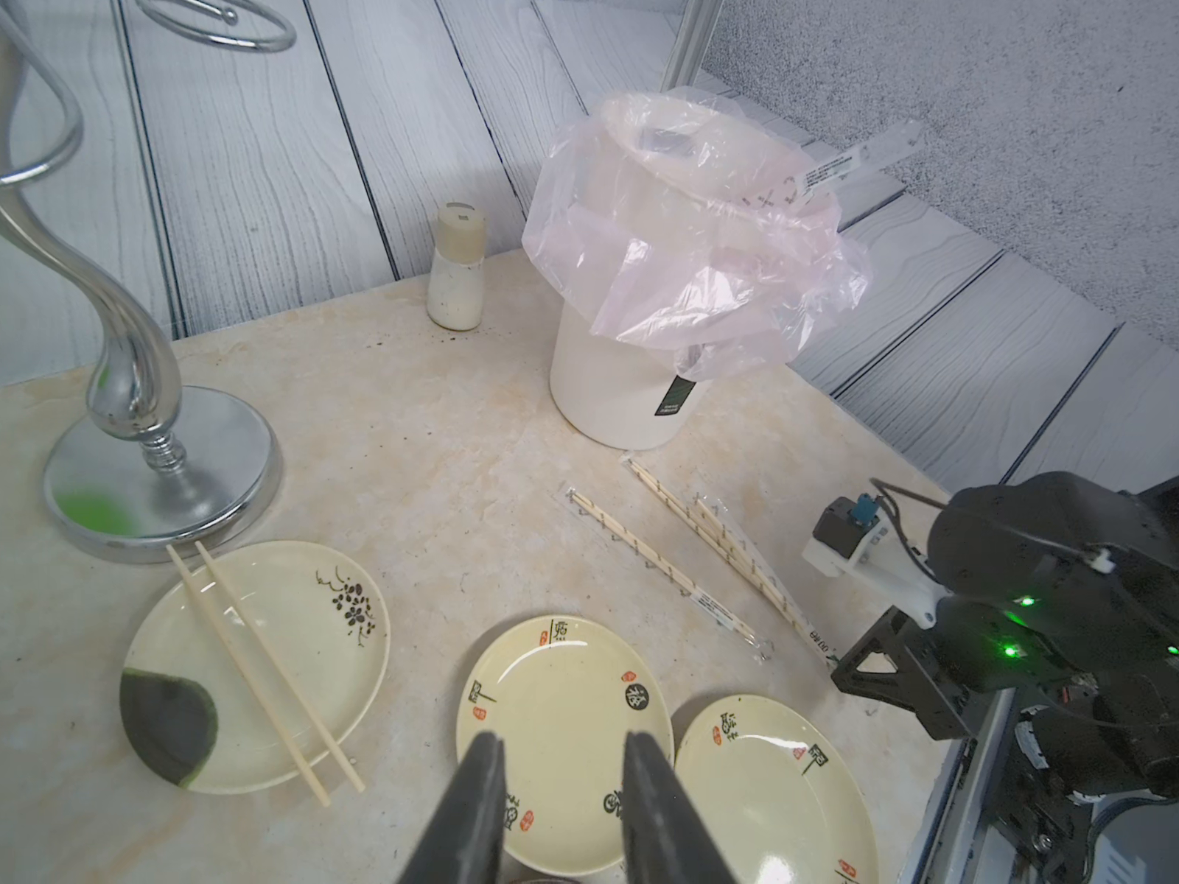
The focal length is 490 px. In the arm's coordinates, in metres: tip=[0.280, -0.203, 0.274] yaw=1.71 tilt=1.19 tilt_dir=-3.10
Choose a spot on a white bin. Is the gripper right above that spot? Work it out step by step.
White bin: pixel (614, 382)
Spot straight below the gripper: (447, 864)
Error right in the picture ≈ 0.103 m
Error up in the picture ≈ 0.323 m
Picture right, in the arm's axes = (cos(yaw), sin(yaw)) = (cos(1.71), sin(1.71)) = (-0.139, 0.990)
Picture up, in the arm's axes = (-sin(yaw), cos(yaw)) = (-0.990, -0.139)
Move = error right × picture right + error up × picture up = 0.103 × (-0.139, 0.990) + 0.323 × (-0.990, -0.139) = (-0.334, 0.057) m
Target = tip + move = (0.280, -0.203) + (-0.334, 0.057) = (-0.054, -0.146) m
Distance to move = √((-0.334)² + 0.057²) = 0.339 m
Lined up (within 0.02 m)? 0.339 ≥ 0.02, so no
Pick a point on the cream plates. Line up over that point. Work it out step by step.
Cream plates: pixel (559, 689)
Spot straight below the gripper: (447, 864)
Error right in the picture ≈ 0.069 m
Error up in the picture ≈ 0.096 m
Picture right, in the arm's axes = (cos(yaw), sin(yaw)) = (cos(1.71), sin(1.71)) = (-0.139, 0.990)
Picture up, in the arm's axes = (-sin(yaw), cos(yaw)) = (-0.990, -0.139)
Move = error right × picture right + error up × picture up = 0.069 × (-0.139, 0.990) + 0.096 × (-0.990, -0.139) = (-0.105, 0.055) m
Target = tip + move = (0.280, -0.203) + (-0.105, 0.055) = (0.175, -0.148) m
Distance to move = √((-0.105)² + 0.055²) = 0.119 m
Lined up to begin with (within 0.02 m)? 0.119 ≥ 0.02, so no
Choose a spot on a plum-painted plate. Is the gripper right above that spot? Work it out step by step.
Plum-painted plate: pixel (315, 612)
Spot straight below the gripper: (447, 864)
Error right in the picture ≈ -0.109 m
Error up in the picture ≈ 0.131 m
Picture right, in the arm's axes = (cos(yaw), sin(yaw)) = (cos(1.71), sin(1.71)) = (-0.139, 0.990)
Picture up, in the arm's axes = (-sin(yaw), cos(yaw)) = (-0.990, -0.139)
Move = error right × picture right + error up × picture up = -0.109 × (-0.139, 0.990) + 0.131 × (-0.990, -0.139) = (-0.115, -0.126) m
Target = tip + move = (0.280, -0.203) + (-0.115, -0.126) = (0.165, -0.329) m
Distance to move = √((-0.115)² + (-0.126)²) = 0.171 m
Lined up (within 0.02 m)? 0.171 ≥ 0.02, so no
